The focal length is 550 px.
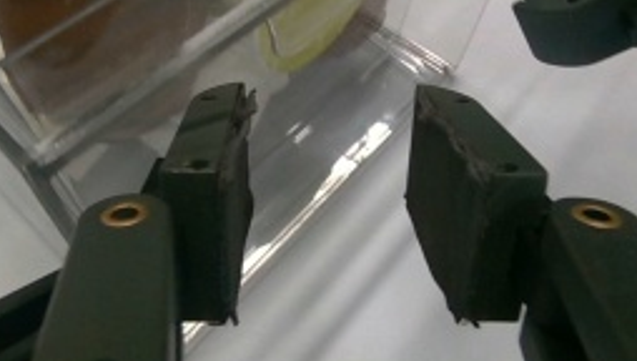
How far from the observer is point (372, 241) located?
183mm

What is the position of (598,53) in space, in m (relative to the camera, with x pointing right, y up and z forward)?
(0.062, 0.028, 0.122)

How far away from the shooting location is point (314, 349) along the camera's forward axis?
16.4 cm

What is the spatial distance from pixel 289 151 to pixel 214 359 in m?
0.07

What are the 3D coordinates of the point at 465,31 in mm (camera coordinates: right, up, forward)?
(64, 65, 236)

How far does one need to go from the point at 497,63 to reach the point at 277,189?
111 millimetres

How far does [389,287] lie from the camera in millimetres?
176

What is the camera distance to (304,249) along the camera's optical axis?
179mm

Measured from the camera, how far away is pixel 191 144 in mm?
81

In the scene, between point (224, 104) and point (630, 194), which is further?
point (630, 194)

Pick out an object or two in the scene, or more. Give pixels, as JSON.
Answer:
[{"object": "clear box", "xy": [13, 131]}]

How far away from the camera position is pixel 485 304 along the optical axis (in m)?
0.08

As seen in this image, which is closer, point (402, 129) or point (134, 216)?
point (134, 216)

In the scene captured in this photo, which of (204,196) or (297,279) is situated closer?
(204,196)

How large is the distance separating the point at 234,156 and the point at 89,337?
0.124 feet

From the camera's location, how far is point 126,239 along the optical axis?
0.07m

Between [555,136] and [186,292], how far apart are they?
175 mm

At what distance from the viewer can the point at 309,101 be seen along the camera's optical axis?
0.680 feet
